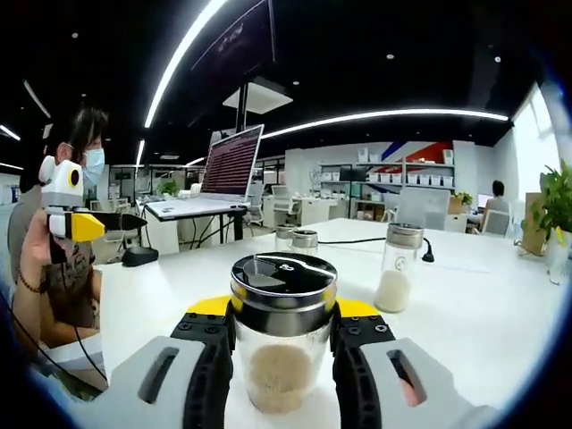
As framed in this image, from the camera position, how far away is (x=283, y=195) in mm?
3993

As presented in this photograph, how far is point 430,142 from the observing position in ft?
11.954

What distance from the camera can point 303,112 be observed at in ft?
12.298

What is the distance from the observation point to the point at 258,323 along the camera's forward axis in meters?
0.075

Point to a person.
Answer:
(34, 261)

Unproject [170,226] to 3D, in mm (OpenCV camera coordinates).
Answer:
(-1169, 127, 1679)

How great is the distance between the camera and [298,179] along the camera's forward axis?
5.611 metres

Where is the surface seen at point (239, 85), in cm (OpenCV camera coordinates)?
(-13.8, -40.0, 47.6)

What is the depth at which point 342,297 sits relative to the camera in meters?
0.273

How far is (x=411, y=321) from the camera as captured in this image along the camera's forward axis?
0.600 ft

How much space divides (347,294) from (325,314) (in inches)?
9.14

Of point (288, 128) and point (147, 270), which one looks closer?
point (147, 270)

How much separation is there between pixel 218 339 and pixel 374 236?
735 millimetres

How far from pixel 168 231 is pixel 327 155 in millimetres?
4799

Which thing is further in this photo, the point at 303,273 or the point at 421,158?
the point at 421,158

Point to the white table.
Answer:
(483,313)

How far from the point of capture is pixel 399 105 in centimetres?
283.2

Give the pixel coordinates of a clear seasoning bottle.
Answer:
[281, 344]

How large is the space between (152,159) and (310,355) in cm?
577.3

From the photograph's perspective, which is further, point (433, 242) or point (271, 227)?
point (271, 227)
